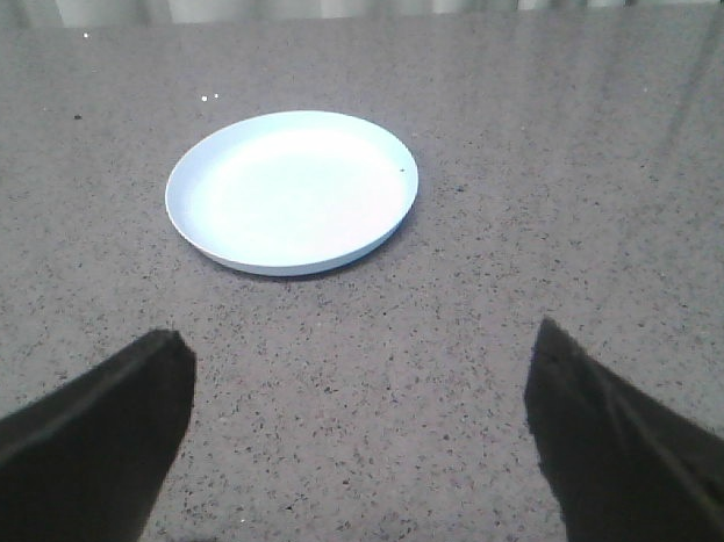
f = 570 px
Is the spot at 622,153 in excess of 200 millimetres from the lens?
yes
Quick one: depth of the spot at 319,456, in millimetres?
293 millimetres
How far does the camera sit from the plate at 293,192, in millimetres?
443 millimetres
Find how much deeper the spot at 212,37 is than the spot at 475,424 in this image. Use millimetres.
345 millimetres
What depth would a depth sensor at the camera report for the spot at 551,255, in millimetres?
384 millimetres
